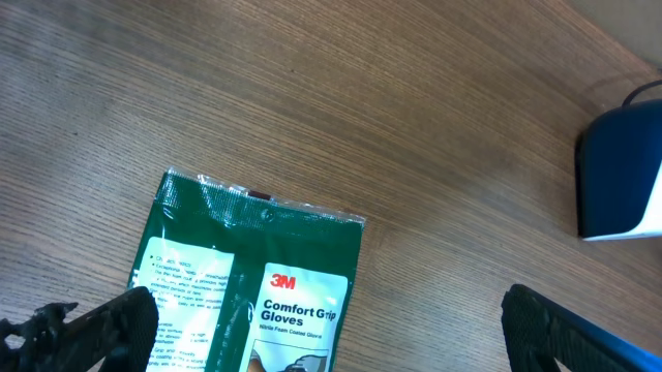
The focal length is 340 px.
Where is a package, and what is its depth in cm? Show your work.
Location: (246, 257)
Endpoints: (135, 263), (345, 315)
Size in pixels = √((345 − 135)² + (315 − 263)²) = 216 px
Physical size ≈ 13.6 cm
Depth = focal length × physical size / size in pixels = 340 × 13.6 / 216 = 21.4 cm
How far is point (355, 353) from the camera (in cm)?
23.9
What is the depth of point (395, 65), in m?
0.27
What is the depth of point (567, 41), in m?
0.34
